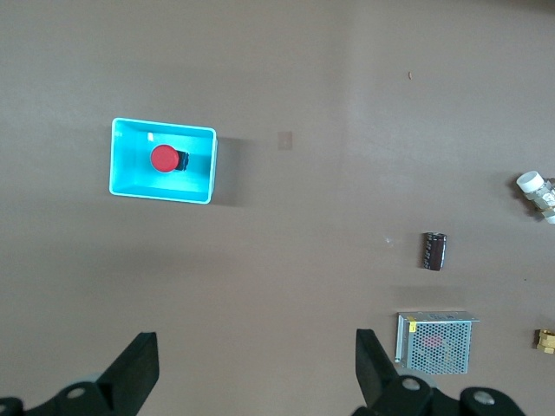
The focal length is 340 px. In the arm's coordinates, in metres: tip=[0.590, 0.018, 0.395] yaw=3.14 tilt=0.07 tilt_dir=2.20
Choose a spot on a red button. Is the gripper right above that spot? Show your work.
Red button: pixel (165, 156)
Where the gripper would land: (264, 215)
Gap right in the image: about -0.135 m
Gap up in the image: about 0.099 m
Image right, in the arm's axes = (cos(yaw), sin(yaw)) = (cos(3.14), sin(3.14)) = (-1.000, 0.002)
Image up, in the arm's axes = (-sin(yaw), cos(yaw)) = (-0.002, -1.000)
Move = gap right * image right + gap up * image up = -0.135 * (-1.000, 0.002) + 0.099 * (-0.002, -1.000) = (0.135, -0.099) m
New position = tip + move = (0.590, 0.018) + (0.135, -0.099) = (0.725, -0.081) m
Length of the move = sqrt(0.135^2 + (-0.099)^2) = 0.167 m
Lined up (within 0.02 m)? 0.167 >= 0.02, so no
